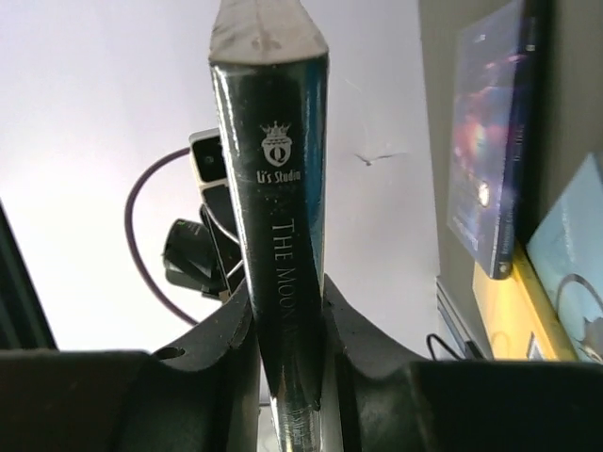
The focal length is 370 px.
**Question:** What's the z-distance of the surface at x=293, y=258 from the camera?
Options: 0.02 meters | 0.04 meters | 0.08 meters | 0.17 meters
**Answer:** 0.08 meters

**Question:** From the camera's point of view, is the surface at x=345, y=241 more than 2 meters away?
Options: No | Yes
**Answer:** No

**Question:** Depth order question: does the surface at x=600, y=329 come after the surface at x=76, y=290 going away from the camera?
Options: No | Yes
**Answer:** No

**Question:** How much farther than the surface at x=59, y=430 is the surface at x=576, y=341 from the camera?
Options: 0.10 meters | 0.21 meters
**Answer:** 0.21 meters

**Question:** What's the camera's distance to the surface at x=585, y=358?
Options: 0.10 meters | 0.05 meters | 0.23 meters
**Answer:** 0.23 meters

